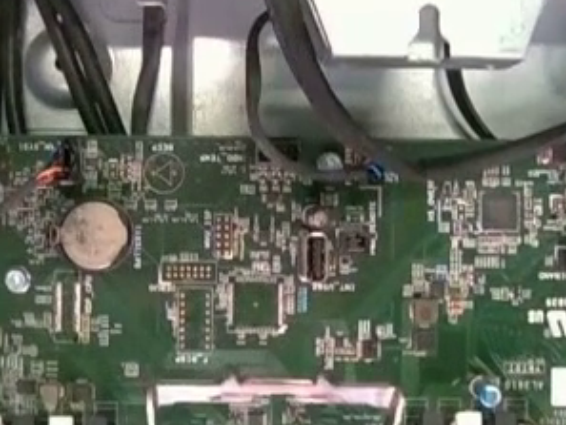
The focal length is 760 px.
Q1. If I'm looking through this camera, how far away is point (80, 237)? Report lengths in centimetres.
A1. 22.1

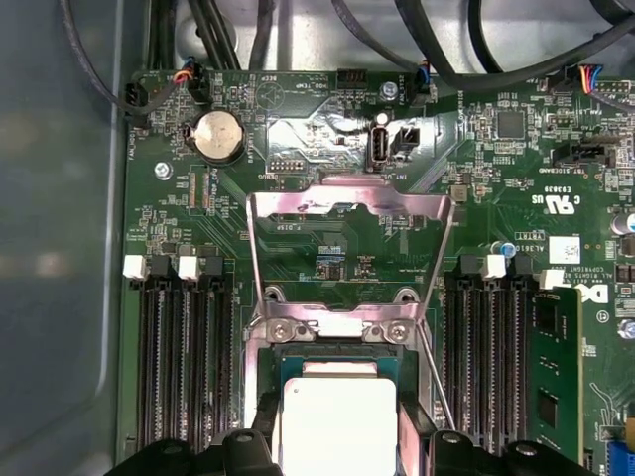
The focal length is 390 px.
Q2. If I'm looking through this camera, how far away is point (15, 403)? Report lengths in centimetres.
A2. 11.0

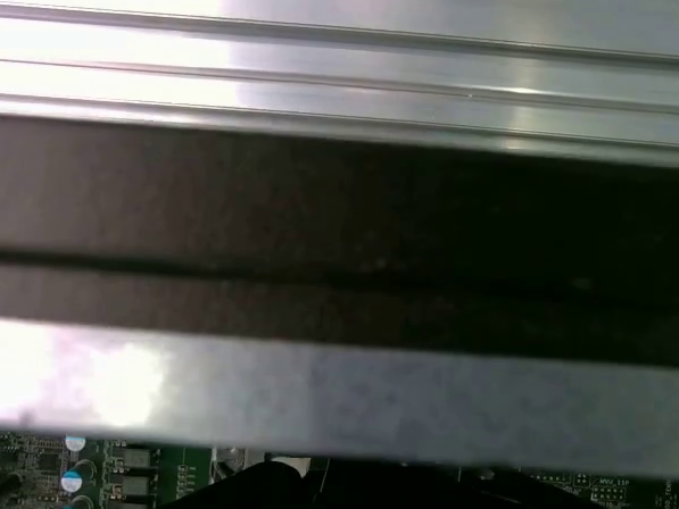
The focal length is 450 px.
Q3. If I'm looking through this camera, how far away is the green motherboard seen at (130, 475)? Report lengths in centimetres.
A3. 17.1

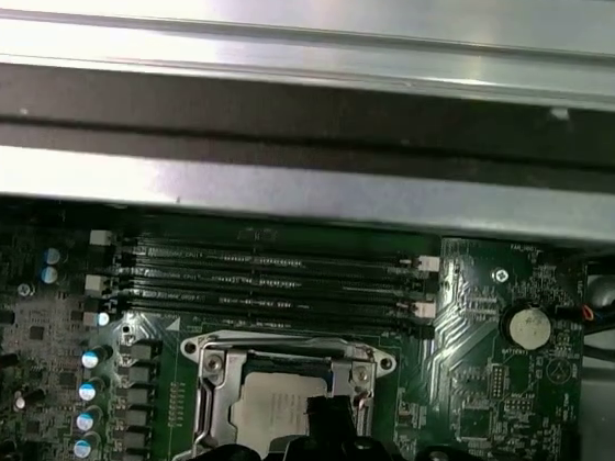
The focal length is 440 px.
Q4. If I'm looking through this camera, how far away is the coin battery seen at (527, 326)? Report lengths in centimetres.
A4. 20.7

